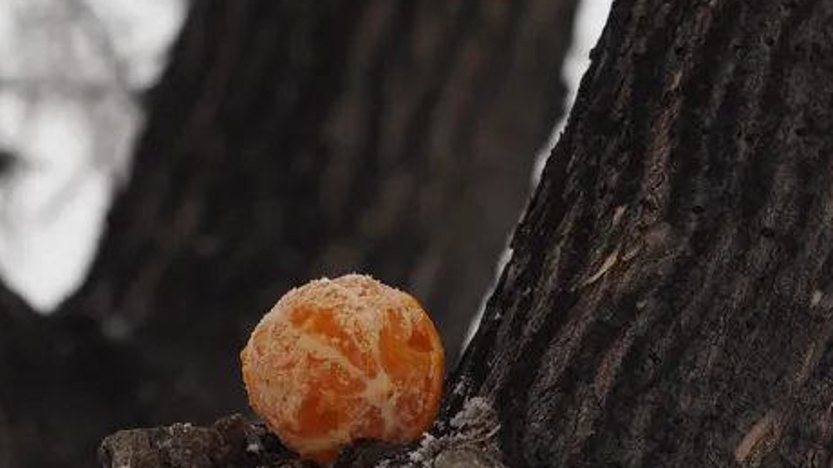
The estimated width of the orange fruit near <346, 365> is 5 centimetres.
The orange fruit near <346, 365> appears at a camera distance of 70 centimetres.
